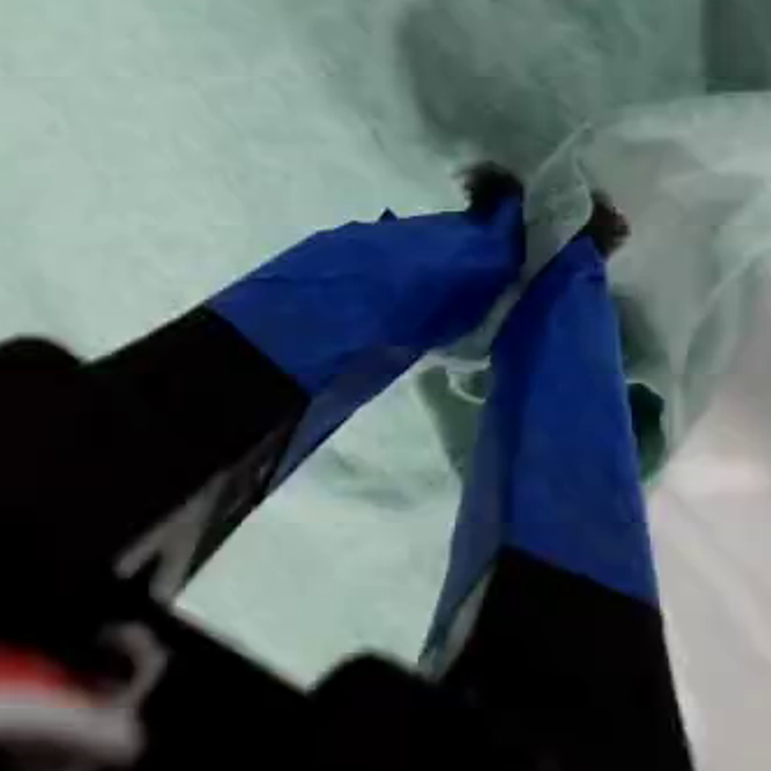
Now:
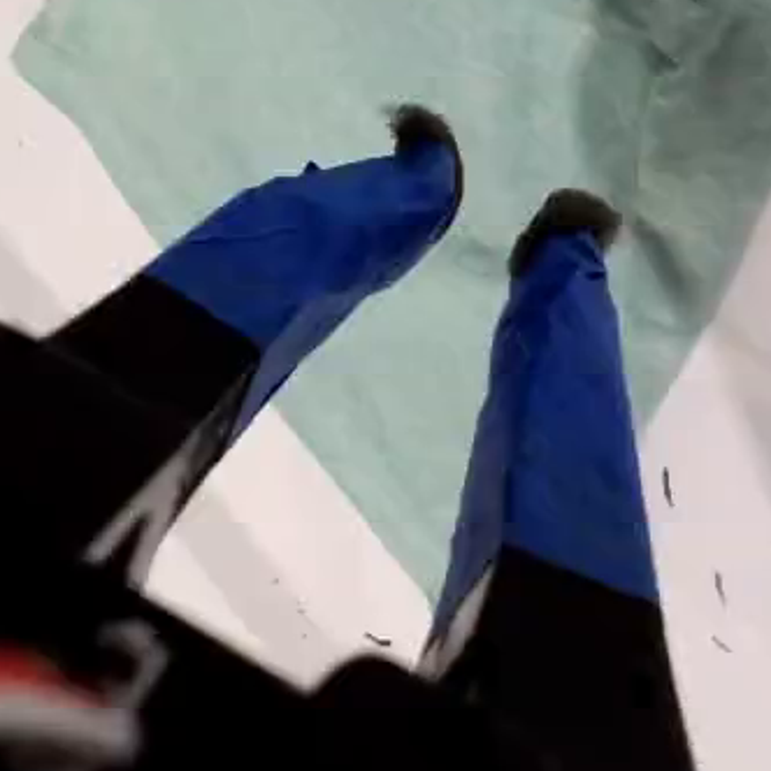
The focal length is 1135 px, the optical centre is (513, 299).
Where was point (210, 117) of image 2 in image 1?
[10, 256]
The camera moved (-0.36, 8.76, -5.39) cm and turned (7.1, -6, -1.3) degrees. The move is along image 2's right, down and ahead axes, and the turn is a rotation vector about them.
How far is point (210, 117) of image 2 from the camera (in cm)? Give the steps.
Match in image 1: (10, 256)
Lens distortion: small
Without the rotation = (10, 256) rotated by (-7.1, 6, 1.3) degrees = (145, 386)
Disparity in y = 386 - 117 = 269 px
Pixels from centre = 386 - 299 = 87 px
Depth = (focal length * move down - pixels from centre * move ahead) / disparity = (1135 * 8.76 - 87 * (-5.39)) / 269 = (9942.6 - (-468.93)) / 269 = 10411.53 / 269 = 38.7 cm
